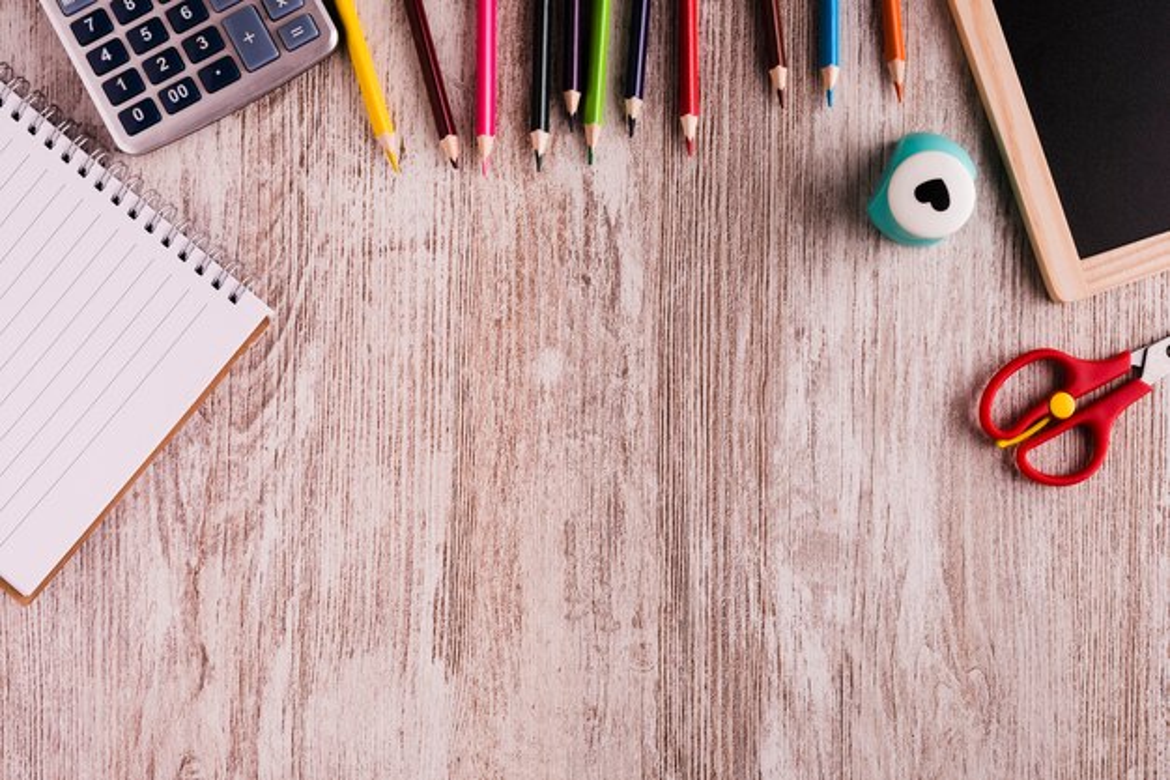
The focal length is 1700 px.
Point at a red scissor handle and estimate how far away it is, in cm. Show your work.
Location: (1070, 384)
Opposite edges: (980, 414), (1127, 354)
Apparent span = sqrt((1127 - 980)^2 + (414 - 354)^2) = 159 px
Real span: about 5.5 cm
Depth = focal length * real span / apparent span = 1700 * 5.5 / 159 = 58.8 cm
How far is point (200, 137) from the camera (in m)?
0.590
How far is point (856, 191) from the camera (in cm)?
59.1
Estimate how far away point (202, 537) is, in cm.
59.5
